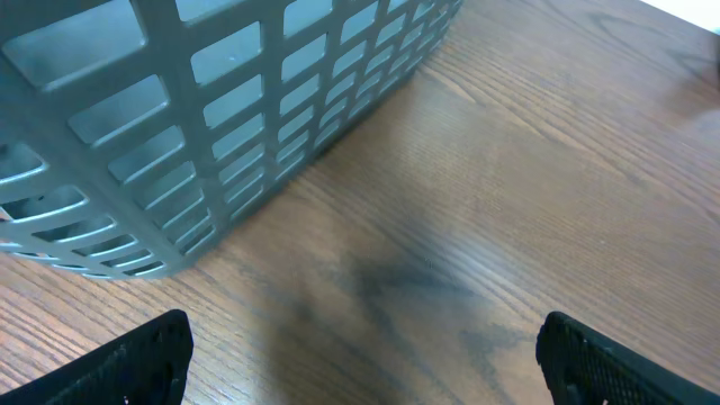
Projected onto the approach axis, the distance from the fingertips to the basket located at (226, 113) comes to 7.1 centimeters.
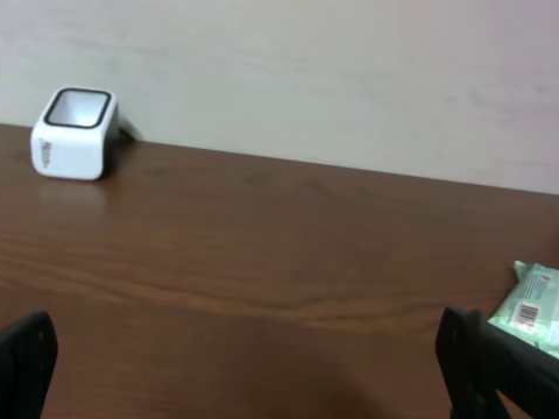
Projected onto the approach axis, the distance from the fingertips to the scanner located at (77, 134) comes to 36.8 centimeters.
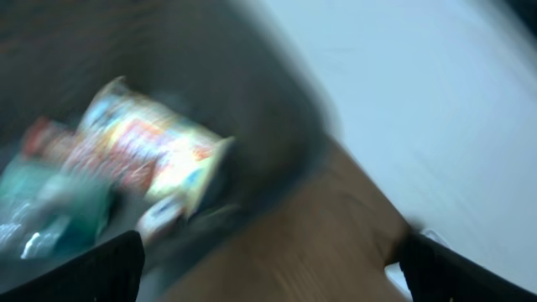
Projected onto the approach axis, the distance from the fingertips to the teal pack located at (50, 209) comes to 20.1 centimeters.
